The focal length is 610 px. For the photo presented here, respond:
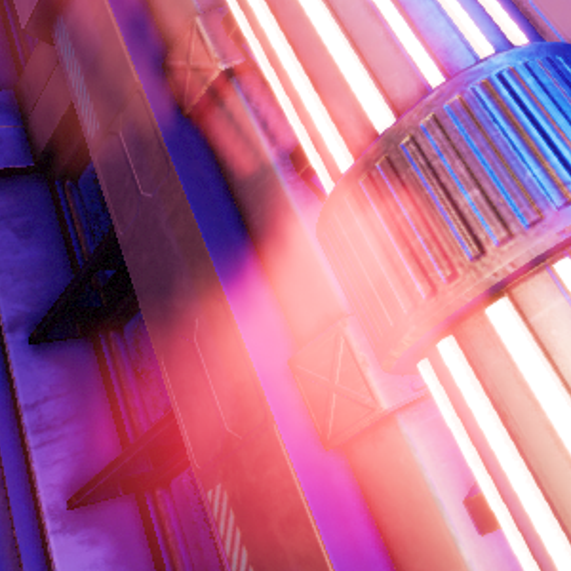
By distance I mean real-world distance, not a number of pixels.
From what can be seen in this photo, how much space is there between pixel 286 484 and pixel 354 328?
0.66 meters

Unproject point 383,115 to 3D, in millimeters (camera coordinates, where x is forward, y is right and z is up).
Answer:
(1387, 235, 409)

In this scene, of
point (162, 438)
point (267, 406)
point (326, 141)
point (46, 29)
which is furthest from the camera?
point (46, 29)

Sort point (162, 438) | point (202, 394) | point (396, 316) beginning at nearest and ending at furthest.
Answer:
point (396, 316) → point (202, 394) → point (162, 438)

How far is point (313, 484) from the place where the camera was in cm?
255

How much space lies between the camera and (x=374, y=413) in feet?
8.10

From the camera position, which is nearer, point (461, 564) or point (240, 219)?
point (461, 564)

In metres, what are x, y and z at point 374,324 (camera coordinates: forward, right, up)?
(1.44, 0.21, -0.08)

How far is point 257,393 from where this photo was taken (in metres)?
2.67

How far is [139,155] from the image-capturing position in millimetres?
3246

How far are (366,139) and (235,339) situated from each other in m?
1.47

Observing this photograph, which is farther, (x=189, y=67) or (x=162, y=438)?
(x=162, y=438)

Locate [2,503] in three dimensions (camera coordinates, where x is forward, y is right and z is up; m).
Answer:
(4.25, -1.73, -1.30)

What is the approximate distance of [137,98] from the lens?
3.24 m

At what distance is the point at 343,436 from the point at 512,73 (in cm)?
177

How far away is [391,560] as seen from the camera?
259 cm

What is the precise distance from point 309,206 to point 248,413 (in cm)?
94

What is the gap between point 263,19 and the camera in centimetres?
169

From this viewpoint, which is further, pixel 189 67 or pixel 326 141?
pixel 189 67

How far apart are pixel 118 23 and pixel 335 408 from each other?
7.93 feet

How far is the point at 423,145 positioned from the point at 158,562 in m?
3.82

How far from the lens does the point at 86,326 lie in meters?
4.75

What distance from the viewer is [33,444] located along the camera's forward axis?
4.41 meters
